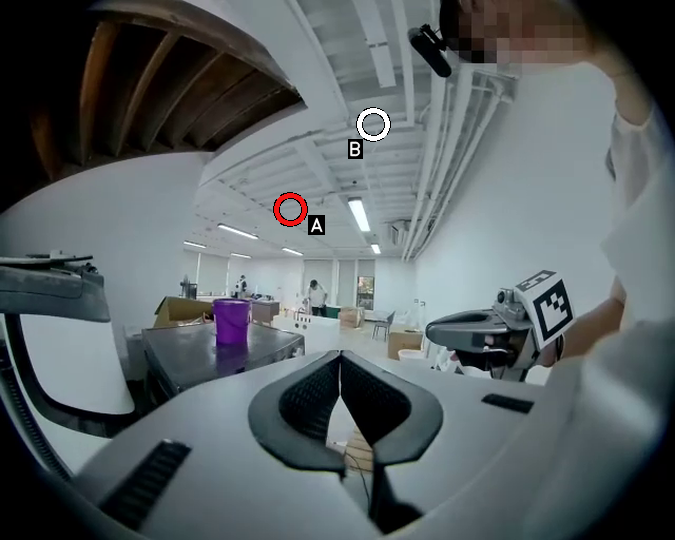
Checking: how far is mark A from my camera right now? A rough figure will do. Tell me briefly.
It's about 10 feet away.

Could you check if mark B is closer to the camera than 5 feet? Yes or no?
yes

